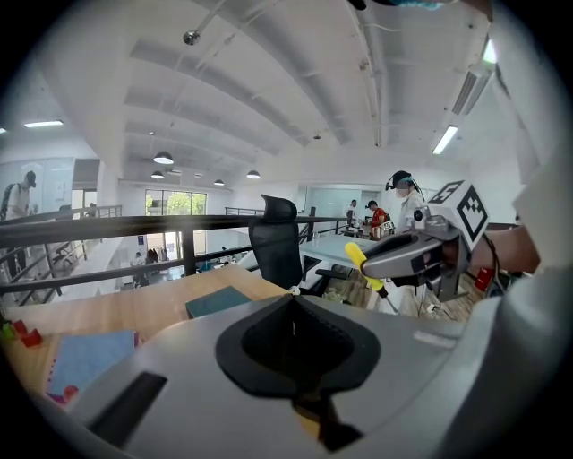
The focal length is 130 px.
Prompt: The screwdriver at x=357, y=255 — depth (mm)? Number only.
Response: 165

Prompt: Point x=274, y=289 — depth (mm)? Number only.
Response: 533

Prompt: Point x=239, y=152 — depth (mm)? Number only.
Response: 5262

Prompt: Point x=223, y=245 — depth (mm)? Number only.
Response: 5201

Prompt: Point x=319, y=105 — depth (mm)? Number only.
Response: 2466

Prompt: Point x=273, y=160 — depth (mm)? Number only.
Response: 5530

